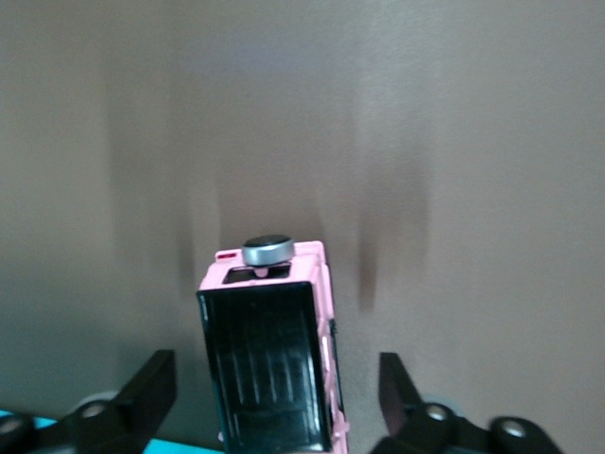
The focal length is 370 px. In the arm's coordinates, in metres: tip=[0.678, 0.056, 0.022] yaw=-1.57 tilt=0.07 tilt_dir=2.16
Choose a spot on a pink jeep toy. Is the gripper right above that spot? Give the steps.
Pink jeep toy: pixel (270, 359)
Going straight down, the gripper lands at: (280, 361)
Error right in the picture ~ 0.001 m
Error up in the picture ~ 0.019 m
Picture right, in the arm's axes = (cos(yaw), sin(yaw)) = (cos(-1.57), sin(-1.57)) = (0.001, -1.000)
Picture up, in the arm's axes = (-sin(yaw), cos(yaw)) = (1.000, 0.001)
Move = error right * picture right + error up * picture up = 0.001 * (0.001, -1.000) + 0.019 * (1.000, 0.001) = (0.019, -0.001) m
Goal = tip + move = (0.678, 0.056) + (0.019, -0.001) = (0.697, 0.055) m
Length of the move = sqrt(0.019**2 + (-0.001)**2) = 0.019 m
Lined up (within 0.02 m)? 0.019 < 0.02, so yes
